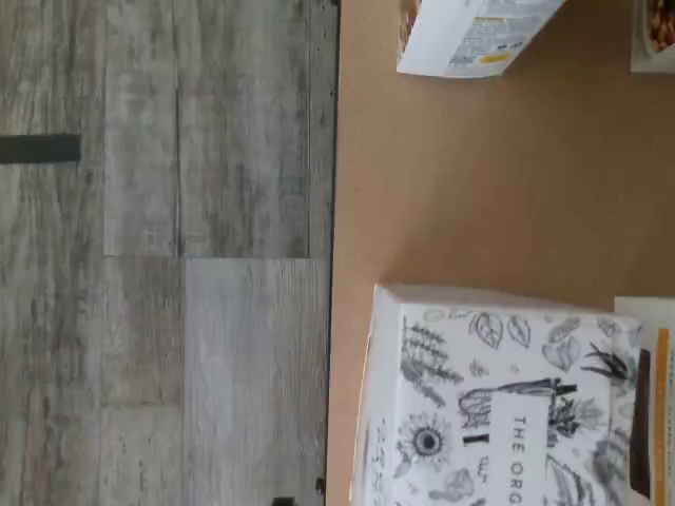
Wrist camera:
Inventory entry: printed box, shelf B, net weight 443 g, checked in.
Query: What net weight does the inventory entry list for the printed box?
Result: 443 g
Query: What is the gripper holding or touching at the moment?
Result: The gripper does not appear to be holding or touching anything.
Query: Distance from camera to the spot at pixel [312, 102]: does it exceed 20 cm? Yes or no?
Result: Yes
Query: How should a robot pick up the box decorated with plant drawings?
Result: Grip opposite sides gently, without crushing it.
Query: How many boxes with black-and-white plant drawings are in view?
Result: There is one box with black-and-white plant drawings.
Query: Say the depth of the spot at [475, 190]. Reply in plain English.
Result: I'd say 34.8 cm.
